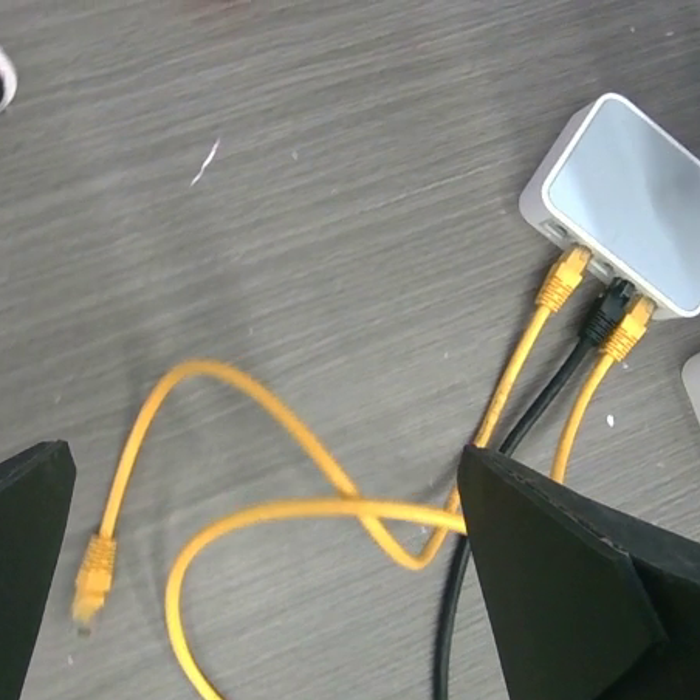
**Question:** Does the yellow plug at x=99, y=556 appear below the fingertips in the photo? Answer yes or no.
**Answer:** Yes.

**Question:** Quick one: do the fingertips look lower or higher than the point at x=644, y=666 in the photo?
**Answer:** Higher.

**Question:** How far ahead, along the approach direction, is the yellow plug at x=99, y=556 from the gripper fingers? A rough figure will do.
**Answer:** Roughly 4 cm.

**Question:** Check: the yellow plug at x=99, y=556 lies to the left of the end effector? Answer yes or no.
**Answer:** Yes

